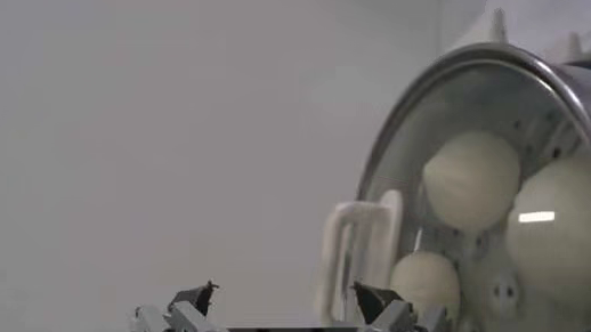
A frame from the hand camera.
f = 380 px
Tell me how wide one of the buns is. Reply in plain English.

One of the buns measures 0.07 m across.

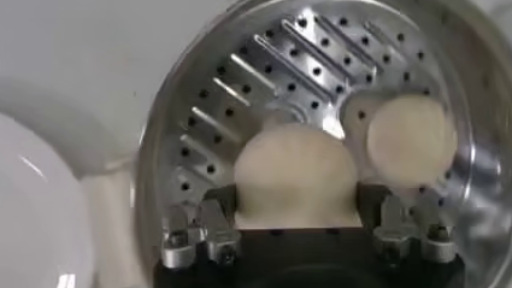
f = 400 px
Tell me how wide the free bun is. Reply in plain English.

The free bun measures 0.07 m across.

